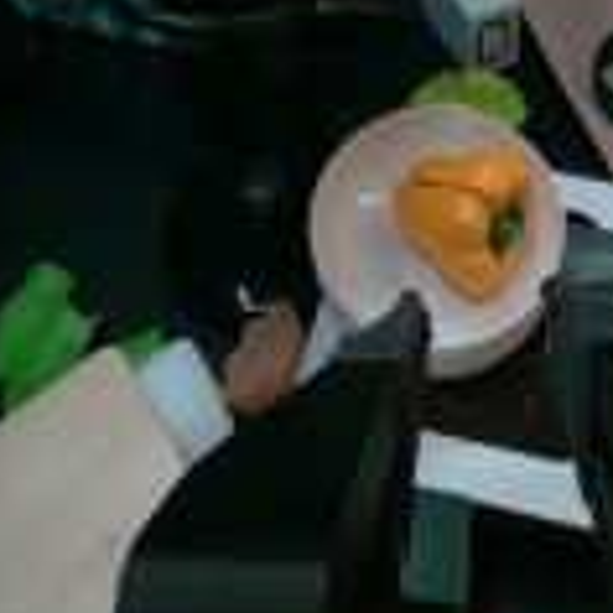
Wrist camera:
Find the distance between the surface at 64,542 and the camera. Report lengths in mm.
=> 242mm
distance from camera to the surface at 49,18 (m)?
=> 0.563m
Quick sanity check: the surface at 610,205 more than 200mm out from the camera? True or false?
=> True
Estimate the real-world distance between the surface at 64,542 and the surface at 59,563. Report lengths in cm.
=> 0.5cm
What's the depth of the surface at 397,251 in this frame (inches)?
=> 14.3in
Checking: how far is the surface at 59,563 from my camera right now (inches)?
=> 9.4in
